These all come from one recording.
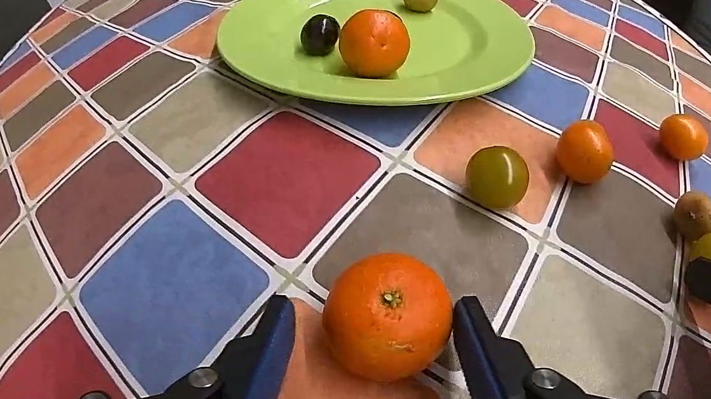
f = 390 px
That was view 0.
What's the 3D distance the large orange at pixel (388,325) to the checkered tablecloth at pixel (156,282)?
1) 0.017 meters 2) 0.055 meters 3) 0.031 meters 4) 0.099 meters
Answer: 4
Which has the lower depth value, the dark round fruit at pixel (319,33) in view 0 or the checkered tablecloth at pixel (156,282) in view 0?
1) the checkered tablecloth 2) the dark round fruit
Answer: 1
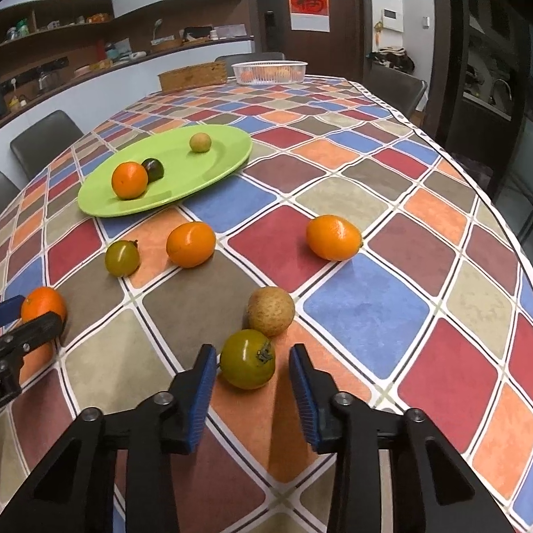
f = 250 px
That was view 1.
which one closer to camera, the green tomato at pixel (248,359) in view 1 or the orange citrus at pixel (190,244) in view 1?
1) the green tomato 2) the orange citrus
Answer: 1
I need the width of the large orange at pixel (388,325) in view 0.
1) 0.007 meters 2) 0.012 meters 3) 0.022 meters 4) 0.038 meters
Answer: 4
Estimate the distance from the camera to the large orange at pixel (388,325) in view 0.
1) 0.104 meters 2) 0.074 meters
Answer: 1
